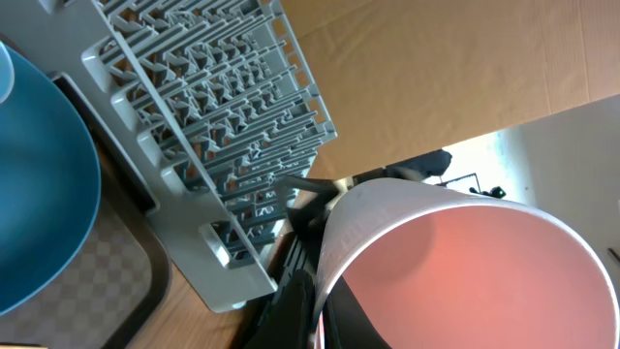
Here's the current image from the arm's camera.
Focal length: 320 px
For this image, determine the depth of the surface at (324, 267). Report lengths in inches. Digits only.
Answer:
3.5
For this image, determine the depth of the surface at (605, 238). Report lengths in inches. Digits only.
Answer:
129.8
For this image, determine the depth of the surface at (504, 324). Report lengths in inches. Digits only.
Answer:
4.6
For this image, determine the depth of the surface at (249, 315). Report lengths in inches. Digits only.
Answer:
17.9
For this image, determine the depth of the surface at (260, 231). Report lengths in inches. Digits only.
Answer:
19.6
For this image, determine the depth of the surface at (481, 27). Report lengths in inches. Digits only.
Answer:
27.0
